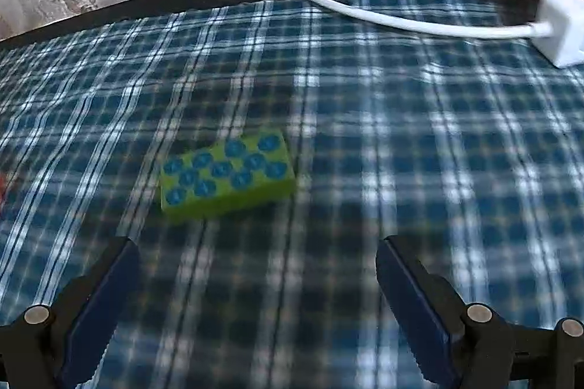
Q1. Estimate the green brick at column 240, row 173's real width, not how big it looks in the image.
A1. 32 millimetres.

